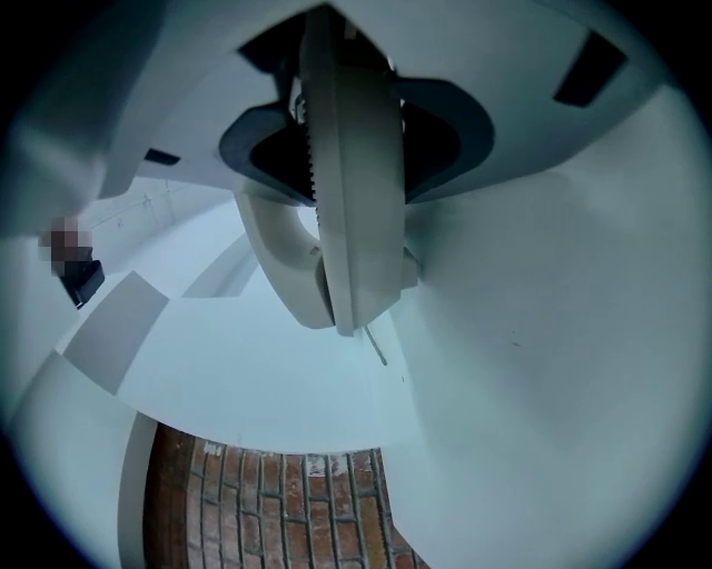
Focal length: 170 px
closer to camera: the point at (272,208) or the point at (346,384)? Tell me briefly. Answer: Looks like the point at (272,208).
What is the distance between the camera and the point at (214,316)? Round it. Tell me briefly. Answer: Maybe 17 inches.
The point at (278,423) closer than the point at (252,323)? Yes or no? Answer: Yes
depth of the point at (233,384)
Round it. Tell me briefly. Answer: Around 12 inches.
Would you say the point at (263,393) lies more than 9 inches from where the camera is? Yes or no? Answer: Yes
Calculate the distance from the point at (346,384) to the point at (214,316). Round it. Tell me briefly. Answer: ~17 inches
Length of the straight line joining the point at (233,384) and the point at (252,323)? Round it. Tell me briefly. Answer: Roughly 7 inches.
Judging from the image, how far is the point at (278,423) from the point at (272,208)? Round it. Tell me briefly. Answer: About 14 inches, straight-line.
